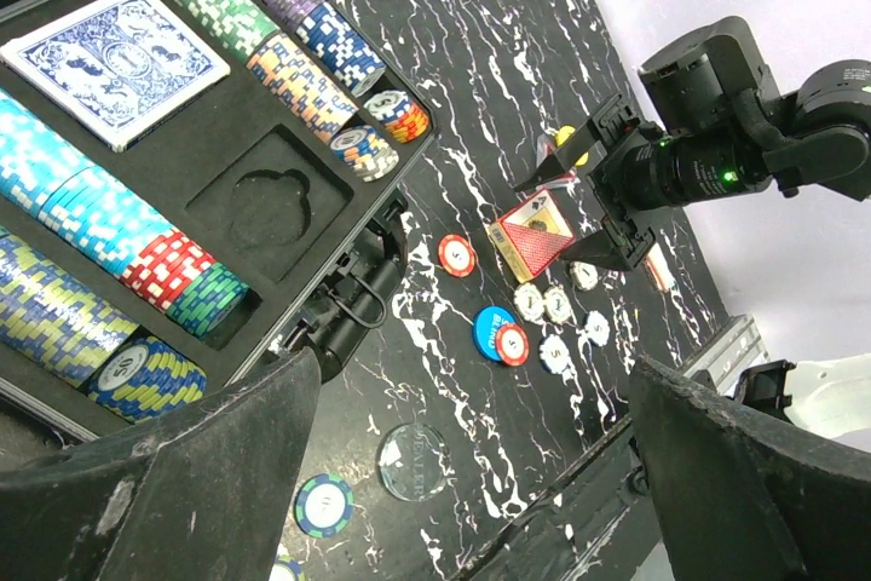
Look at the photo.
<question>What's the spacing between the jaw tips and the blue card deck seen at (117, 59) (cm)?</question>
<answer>About 27.8 cm.</answer>
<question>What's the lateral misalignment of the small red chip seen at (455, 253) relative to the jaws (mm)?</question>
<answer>Just about 17 mm to the left.</answer>
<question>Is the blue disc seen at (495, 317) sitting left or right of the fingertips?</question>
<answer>Right!</answer>
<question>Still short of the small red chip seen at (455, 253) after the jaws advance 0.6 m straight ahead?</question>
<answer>No.</answer>
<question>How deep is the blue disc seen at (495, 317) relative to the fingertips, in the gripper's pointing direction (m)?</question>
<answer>Around 0.211 m forward.</answer>
